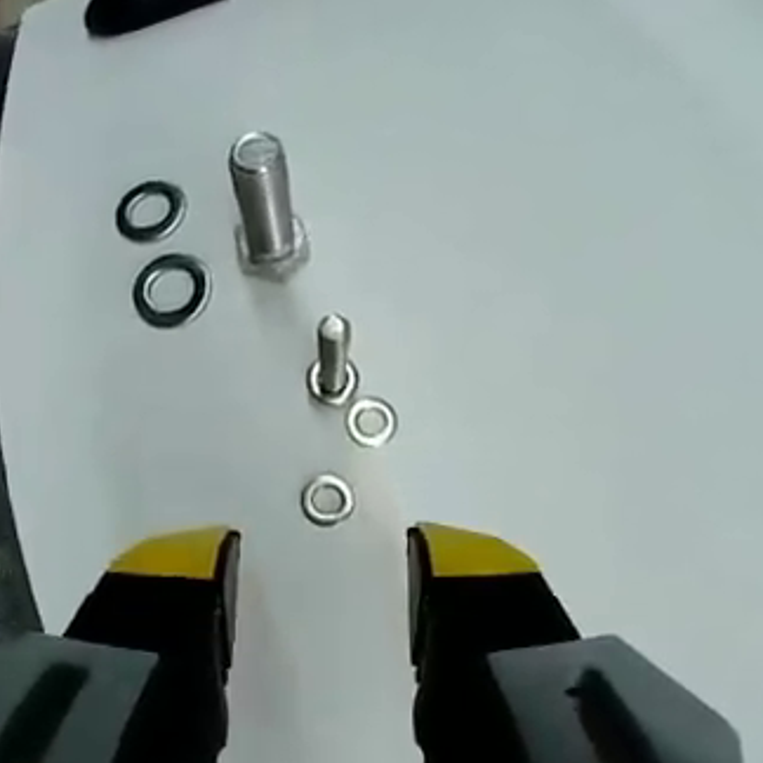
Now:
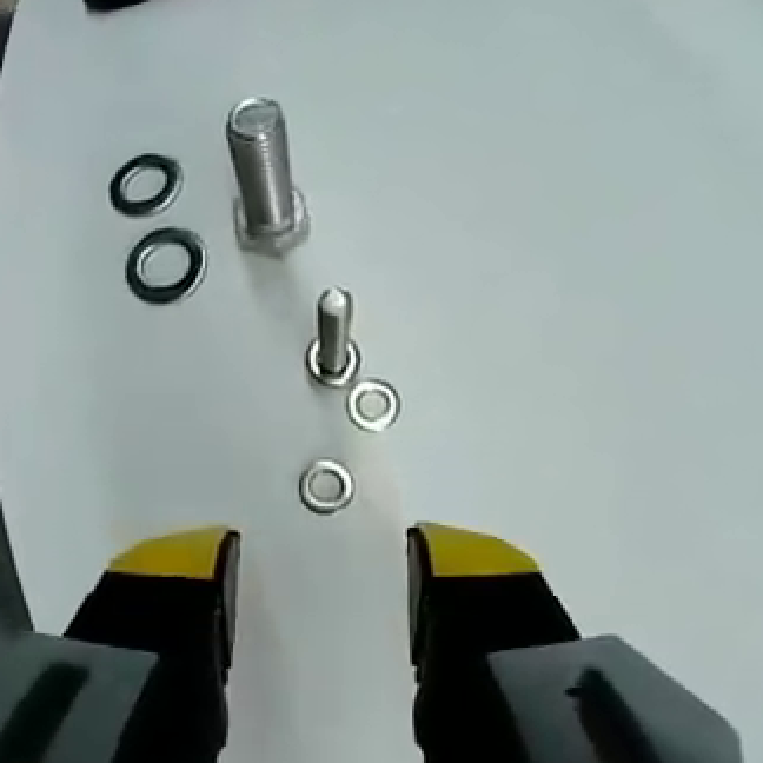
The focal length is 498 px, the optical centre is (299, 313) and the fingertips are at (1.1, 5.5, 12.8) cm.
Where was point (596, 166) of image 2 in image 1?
[587, 187]
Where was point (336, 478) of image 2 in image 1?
[337, 492]
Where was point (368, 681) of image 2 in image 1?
[367, 683]
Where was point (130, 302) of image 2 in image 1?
[137, 325]
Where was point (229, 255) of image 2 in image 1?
[232, 279]
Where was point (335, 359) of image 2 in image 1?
[334, 379]
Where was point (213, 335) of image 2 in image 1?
[216, 356]
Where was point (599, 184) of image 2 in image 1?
[589, 205]
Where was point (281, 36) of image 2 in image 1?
[279, 63]
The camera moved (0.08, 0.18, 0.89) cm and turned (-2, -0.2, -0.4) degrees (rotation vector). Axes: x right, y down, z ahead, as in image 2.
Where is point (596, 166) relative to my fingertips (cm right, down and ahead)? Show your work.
Same point in image 1: (587, 187)
Lens distortion: too large to triangulate
Depth by eye ~ 21.6 cm
Right of the camera ~ 15.3 cm
Down from the camera ~ -7.6 cm
From the fingertips = (right, down, depth) - fingertips = (15.3, -7.6, 21.6) - (1.1, 5.5, 12.8) = (14.2, -13.1, 8.8) cm
Between the fingers? no
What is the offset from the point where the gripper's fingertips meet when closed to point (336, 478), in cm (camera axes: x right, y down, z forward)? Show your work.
Same point in image 1: (337, 492)
Lens distortion: small
With the camera's turn undone = (337, 492) rotated by (2, 0.2, 0.4) degrees = (337, 473)
Parallax in y = 473 - 478 = -5 px, too small to triangulate
Depth by eye ~ 16.8 cm
Right of the camera ~ 1.3 cm
Down from the camera ~ 5.8 cm
From the fingertips = (right, down, depth) - fingertips = (1.3, 5.8, 16.8) - (1.1, 5.5, 12.8) = (0.2, 0.3, 4.0) cm
Between the fingers? no
